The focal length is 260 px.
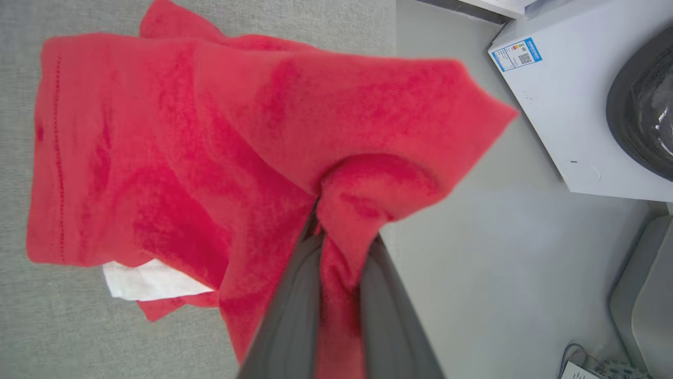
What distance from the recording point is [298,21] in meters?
0.190

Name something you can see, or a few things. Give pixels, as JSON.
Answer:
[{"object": "floor", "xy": [472, 273]}, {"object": "shirt", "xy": [184, 148]}]

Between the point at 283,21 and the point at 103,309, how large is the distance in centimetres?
22.5

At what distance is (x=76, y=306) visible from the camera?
148 mm

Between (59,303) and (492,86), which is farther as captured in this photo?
(492,86)

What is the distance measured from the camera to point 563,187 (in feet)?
2.989

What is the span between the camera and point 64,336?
0.485ft

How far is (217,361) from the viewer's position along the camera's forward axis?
7.46 inches

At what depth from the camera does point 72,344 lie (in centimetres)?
15.0

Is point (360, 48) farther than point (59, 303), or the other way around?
point (360, 48)

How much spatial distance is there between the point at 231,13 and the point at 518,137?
939mm

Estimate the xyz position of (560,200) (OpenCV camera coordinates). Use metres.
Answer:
(0.816, 0.050, 0.903)

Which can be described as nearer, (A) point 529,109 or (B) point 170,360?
(B) point 170,360

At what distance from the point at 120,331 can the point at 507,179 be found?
96.6cm

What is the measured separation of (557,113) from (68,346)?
102.3 cm

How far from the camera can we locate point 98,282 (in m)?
0.151

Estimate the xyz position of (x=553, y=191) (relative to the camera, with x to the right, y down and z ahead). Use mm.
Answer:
(779, 19, 891)

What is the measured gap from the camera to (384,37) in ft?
0.746
